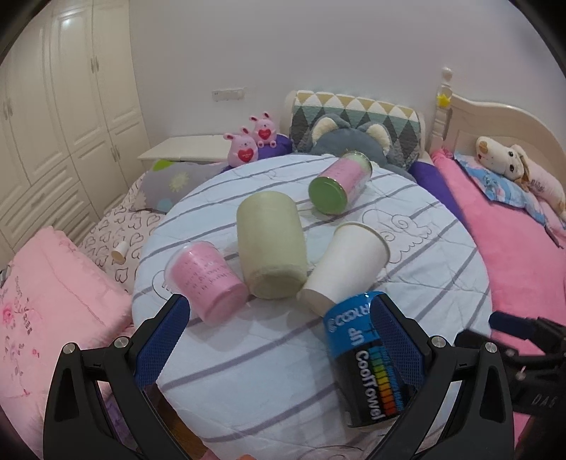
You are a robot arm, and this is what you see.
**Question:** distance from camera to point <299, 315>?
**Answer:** 8.5 inches

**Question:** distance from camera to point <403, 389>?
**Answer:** 4.0 inches

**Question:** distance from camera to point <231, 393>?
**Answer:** 6.1 inches

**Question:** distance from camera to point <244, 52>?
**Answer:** 38.1 inches

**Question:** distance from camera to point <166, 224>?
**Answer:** 13.0 inches

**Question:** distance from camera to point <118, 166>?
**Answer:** 56.3 inches

